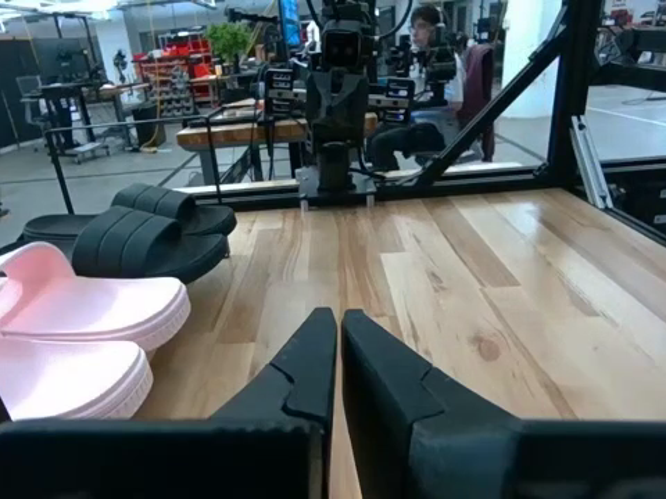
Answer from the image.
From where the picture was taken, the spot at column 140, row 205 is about 47.5 centimeters away.
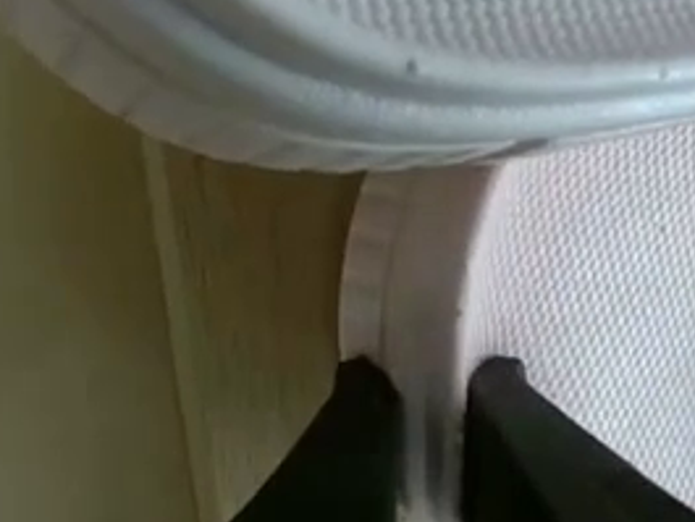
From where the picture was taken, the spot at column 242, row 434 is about 15.4 centimeters away.
